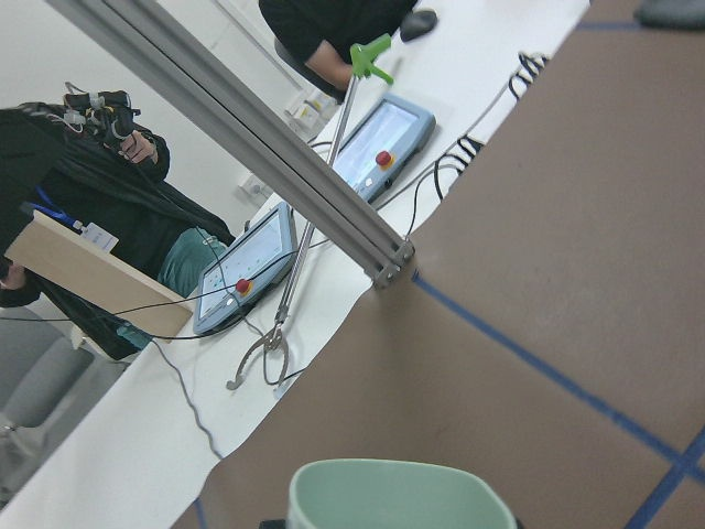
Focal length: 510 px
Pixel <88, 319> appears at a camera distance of 147 centimeters.
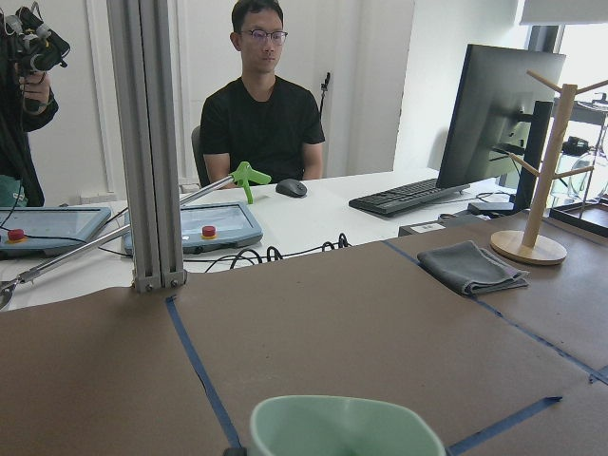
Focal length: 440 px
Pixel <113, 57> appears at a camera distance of 49 centimeters.
